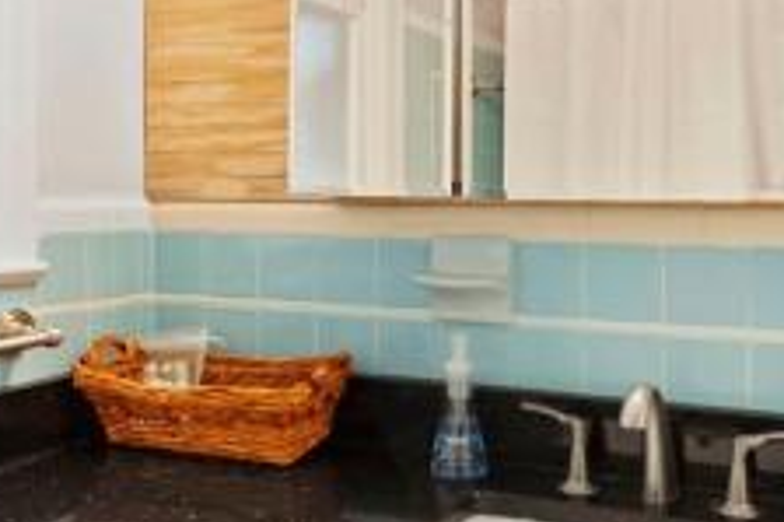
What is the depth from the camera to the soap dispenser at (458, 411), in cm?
116.3
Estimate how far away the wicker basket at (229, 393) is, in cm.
122.2
